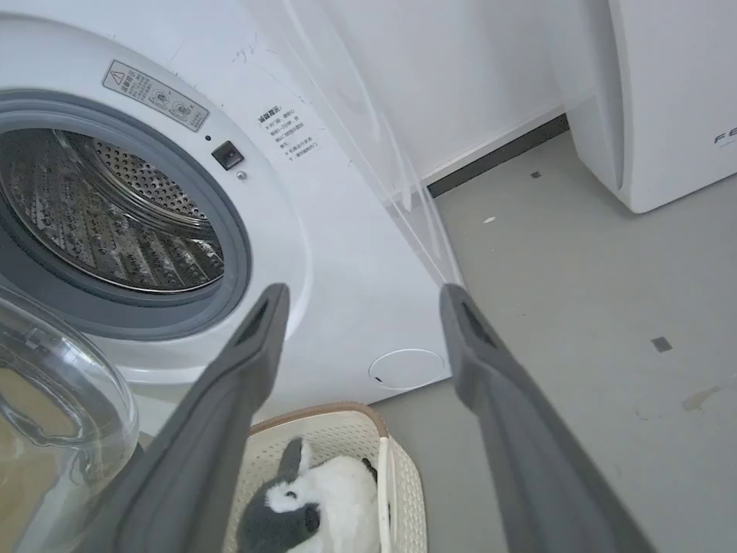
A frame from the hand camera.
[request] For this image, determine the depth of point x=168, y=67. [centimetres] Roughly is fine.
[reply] 28
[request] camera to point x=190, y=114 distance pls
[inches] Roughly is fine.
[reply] 13
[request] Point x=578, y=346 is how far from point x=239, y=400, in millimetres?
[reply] 591
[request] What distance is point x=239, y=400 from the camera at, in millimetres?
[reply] 77
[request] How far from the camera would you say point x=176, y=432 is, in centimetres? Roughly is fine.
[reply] 7
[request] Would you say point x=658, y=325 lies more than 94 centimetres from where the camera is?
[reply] No
